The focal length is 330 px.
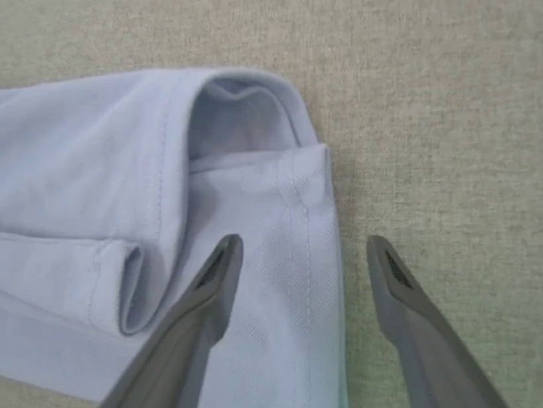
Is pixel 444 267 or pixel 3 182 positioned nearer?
pixel 444 267

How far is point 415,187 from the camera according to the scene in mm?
111

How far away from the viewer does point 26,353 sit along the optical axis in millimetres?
158

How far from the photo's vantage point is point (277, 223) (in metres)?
0.12

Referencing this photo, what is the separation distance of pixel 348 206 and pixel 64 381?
0.15 m

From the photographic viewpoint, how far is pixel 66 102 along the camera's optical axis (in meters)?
0.14

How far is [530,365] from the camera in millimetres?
92

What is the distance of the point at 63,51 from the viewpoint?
0.18m

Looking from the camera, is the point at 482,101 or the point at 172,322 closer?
the point at 172,322

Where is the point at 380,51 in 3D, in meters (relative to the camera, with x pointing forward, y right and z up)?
(0.125, 0.043, 0.060)

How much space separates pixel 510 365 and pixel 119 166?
0.15 m

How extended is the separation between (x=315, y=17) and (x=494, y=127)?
86 mm

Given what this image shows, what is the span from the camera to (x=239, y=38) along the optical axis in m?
0.15

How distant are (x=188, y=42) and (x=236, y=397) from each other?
0.503ft

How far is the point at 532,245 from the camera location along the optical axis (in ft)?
0.32

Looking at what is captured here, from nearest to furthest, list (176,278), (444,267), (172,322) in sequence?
1. (172,322)
2. (444,267)
3. (176,278)

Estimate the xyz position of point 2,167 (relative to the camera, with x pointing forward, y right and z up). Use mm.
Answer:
(157, -121, 17)

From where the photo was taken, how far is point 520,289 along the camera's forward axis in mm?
96

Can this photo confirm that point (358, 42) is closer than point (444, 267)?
No

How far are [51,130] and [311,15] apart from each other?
0.12 m

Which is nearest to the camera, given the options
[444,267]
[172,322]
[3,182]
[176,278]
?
[172,322]

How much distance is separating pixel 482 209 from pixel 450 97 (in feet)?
0.14

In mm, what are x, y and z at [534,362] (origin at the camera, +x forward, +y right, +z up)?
(92, 82, -50)
